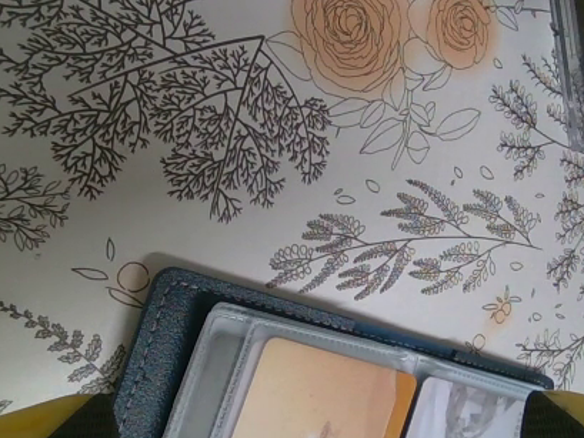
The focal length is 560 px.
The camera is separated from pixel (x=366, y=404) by 15.3 cm.
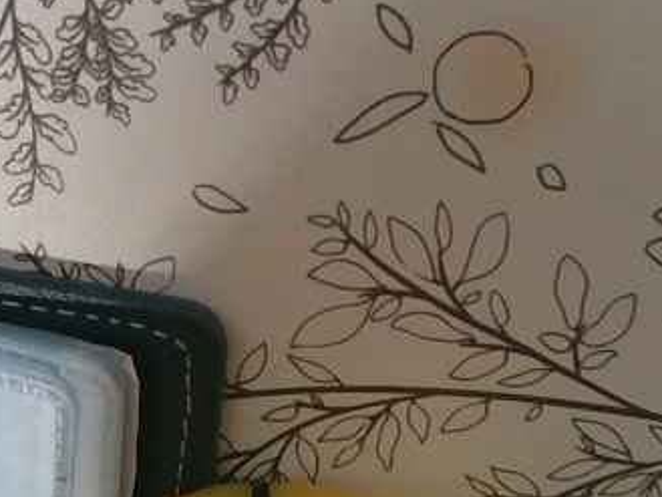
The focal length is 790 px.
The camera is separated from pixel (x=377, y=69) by 7.4 cm.
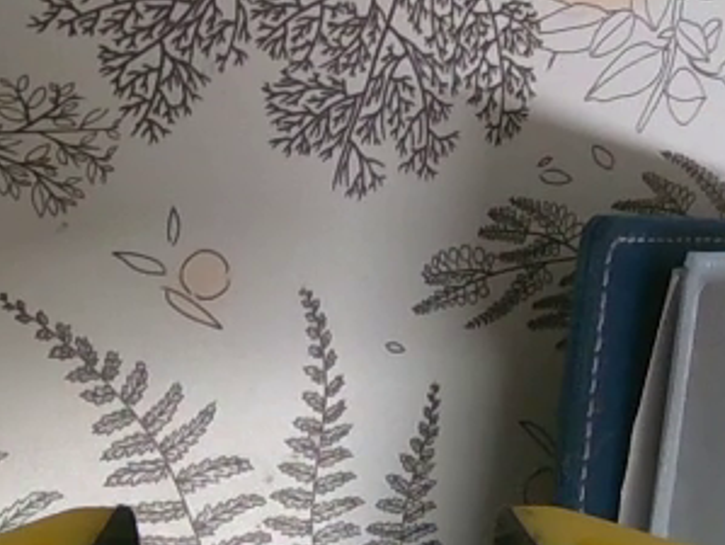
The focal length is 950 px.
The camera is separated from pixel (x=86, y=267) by 12.7 cm.
